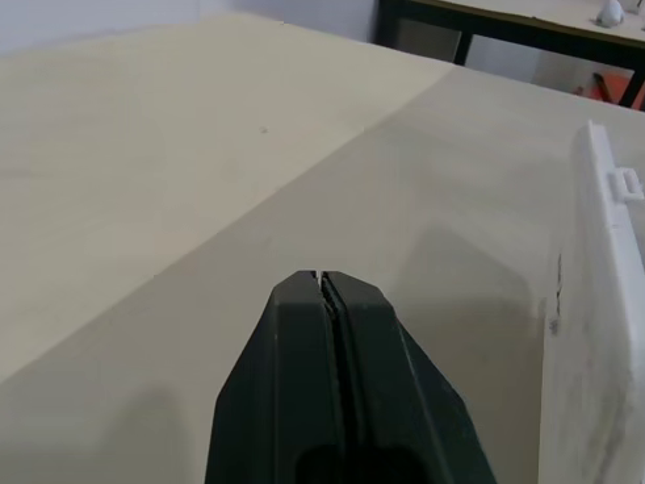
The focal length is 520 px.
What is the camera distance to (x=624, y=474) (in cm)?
9.8

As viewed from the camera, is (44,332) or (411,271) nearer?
(44,332)

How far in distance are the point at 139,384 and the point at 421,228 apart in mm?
199

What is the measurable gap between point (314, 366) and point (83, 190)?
0.279 metres

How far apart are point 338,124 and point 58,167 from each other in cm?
23.4

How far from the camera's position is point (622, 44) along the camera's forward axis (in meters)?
1.087

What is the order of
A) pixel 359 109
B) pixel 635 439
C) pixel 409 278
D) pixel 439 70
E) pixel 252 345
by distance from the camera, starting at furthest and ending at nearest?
pixel 439 70 > pixel 359 109 > pixel 409 278 > pixel 635 439 > pixel 252 345

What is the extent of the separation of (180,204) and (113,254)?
2.45 inches

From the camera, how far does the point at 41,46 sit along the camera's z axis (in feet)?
1.656

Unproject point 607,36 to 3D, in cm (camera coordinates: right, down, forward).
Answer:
(57.1, -41.4, 109.2)

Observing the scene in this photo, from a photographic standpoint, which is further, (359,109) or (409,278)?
(359,109)

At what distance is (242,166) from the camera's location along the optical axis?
360 mm

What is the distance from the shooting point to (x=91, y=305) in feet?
0.725

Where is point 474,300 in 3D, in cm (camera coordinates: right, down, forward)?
(7.8, 3.1, 27.4)

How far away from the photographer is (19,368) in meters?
0.186

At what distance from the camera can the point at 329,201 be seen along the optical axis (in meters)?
0.338

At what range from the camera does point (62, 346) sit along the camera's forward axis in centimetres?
19.9

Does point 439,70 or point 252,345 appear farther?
point 439,70

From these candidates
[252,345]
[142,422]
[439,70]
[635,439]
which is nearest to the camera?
[252,345]

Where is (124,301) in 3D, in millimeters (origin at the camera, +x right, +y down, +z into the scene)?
(-89, 27, 227)

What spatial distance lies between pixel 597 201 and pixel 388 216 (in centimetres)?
17.1

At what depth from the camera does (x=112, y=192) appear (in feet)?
0.996

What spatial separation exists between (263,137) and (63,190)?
0.161 m
